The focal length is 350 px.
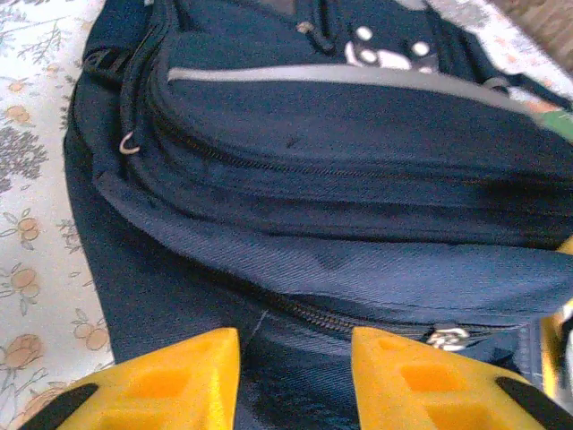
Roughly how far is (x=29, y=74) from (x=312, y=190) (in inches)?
11.16

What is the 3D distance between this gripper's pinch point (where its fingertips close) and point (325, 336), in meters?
0.025

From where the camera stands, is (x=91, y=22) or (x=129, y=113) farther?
(x=91, y=22)

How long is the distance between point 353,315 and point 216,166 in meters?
0.076

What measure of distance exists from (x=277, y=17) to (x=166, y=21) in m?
0.094

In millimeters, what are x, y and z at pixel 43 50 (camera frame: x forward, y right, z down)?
(293, -209, -140)

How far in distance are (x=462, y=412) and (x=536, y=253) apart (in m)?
0.078

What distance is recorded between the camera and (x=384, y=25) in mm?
341

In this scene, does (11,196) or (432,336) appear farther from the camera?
(11,196)

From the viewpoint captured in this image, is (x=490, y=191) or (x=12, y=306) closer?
(x=490, y=191)

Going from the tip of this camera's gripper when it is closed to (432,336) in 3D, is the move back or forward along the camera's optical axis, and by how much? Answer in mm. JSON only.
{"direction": "forward", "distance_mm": 20}

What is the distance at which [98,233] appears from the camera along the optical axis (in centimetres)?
15.9

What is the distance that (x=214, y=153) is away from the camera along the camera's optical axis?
0.136 meters

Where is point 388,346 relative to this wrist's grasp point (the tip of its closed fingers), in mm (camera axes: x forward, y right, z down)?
(-15, 20, -5)

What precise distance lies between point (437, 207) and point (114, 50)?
8.70 inches

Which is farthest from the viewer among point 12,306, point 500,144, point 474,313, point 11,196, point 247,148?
point 11,196

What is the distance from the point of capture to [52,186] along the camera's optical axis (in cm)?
24.7

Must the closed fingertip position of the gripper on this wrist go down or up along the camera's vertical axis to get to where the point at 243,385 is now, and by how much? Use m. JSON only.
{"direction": "down", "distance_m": 0.031}

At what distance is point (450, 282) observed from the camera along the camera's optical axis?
107 millimetres

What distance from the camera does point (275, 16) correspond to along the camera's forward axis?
28.5cm

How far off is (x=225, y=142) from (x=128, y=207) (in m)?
0.043

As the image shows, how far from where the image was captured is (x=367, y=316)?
0.113 m

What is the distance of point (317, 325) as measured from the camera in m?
0.116

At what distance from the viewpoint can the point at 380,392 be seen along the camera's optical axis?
2.70 inches

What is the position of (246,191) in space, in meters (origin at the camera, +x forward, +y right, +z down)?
(0.136, -0.017, -0.009)

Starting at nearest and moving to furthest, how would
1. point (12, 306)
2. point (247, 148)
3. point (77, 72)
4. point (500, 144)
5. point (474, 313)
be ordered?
1. point (474, 313)
2. point (247, 148)
3. point (500, 144)
4. point (12, 306)
5. point (77, 72)

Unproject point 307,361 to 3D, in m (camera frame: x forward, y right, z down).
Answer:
(0.125, 0.006, 0.053)
